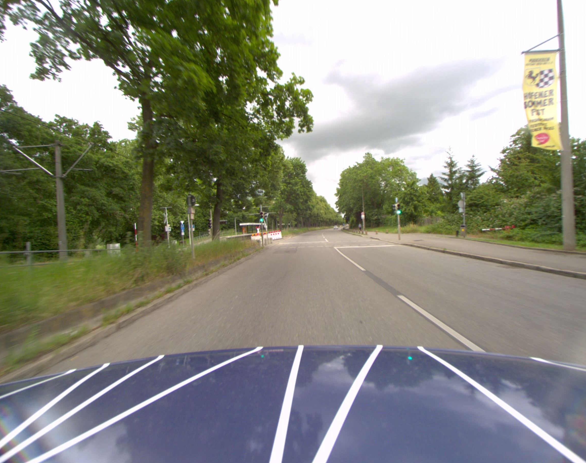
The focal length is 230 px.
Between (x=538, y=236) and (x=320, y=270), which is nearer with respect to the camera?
(x=320, y=270)

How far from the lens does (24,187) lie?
16.4 meters

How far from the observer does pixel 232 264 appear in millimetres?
10188

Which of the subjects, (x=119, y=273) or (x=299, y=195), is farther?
(x=299, y=195)

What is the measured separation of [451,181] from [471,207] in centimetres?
521

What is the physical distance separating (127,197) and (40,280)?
2834 centimetres

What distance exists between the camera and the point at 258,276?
8.38 metres

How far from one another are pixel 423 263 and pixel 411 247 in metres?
5.95

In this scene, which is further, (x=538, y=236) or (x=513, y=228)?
(x=513, y=228)

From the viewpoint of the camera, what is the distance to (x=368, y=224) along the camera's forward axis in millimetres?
60267

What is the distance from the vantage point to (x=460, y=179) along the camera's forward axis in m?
25.5

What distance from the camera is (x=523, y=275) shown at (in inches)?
275

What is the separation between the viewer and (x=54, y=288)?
4.40 metres

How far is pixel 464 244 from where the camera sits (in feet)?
45.7

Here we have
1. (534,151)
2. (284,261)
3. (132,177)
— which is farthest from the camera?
(534,151)

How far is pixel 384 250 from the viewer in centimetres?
1515

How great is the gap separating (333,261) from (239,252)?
4908mm

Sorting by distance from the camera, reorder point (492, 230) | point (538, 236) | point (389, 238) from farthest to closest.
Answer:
point (389, 238)
point (492, 230)
point (538, 236)

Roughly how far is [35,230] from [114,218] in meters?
7.93

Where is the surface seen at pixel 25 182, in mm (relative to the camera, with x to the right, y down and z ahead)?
(-18901, -3511, 17263)

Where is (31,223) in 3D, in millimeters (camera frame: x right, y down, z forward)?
(-20221, -673, 18889)

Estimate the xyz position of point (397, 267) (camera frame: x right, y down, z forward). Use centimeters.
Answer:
(422, 143, 922)

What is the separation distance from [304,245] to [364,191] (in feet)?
102
